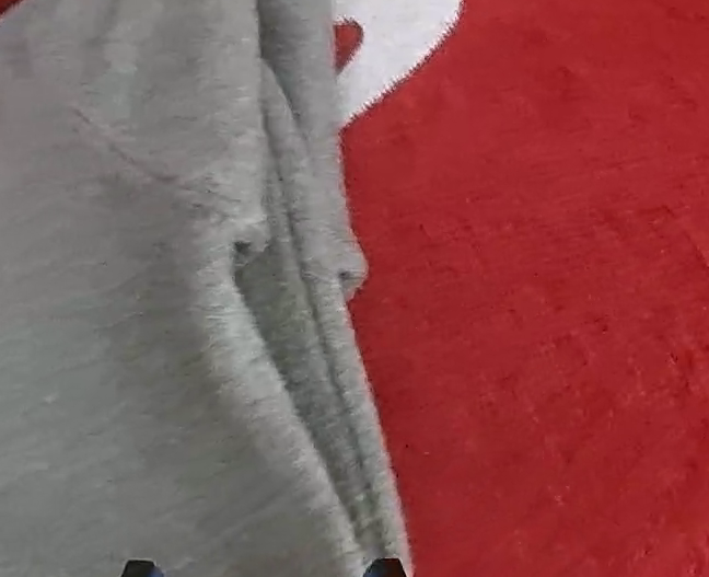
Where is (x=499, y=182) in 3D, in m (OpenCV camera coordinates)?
(0.043, -0.032, 0.196)

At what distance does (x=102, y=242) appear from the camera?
0.183 m

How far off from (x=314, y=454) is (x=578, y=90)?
135mm

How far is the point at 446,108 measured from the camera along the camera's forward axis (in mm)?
208

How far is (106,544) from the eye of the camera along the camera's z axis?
168mm

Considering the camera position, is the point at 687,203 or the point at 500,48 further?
the point at 500,48

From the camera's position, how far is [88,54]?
205 mm

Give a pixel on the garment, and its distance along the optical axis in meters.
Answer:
[80,322], 0.182 meters

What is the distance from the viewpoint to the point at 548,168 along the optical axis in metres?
0.192

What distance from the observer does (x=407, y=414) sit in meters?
0.188

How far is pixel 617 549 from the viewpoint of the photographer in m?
0.159

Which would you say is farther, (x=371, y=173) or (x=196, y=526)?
(x=371, y=173)

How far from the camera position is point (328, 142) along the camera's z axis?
0.666 feet

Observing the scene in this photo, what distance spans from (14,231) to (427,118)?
138 millimetres

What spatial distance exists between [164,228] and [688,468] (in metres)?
0.153

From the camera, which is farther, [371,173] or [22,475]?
[371,173]

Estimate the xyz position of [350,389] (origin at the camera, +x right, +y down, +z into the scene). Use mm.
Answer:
(-1, 25, 164)

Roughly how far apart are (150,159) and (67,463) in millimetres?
91
